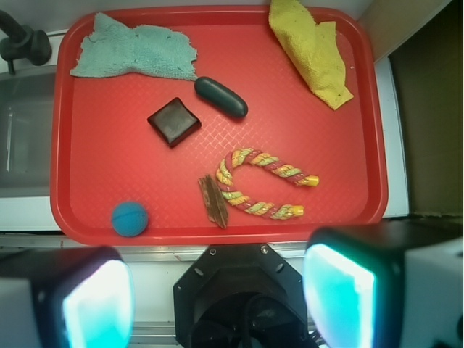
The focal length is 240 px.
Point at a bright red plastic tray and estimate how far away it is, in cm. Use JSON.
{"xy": [109, 152], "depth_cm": 29.6}
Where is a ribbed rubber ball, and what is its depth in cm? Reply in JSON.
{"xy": [129, 220], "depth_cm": 26.1}
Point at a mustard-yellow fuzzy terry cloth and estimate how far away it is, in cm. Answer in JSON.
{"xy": [312, 49], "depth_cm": 28.0}
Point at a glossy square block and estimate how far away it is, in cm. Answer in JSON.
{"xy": [173, 122], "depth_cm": 28.1}
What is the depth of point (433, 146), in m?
0.265
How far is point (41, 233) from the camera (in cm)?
30.3
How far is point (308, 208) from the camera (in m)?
0.290
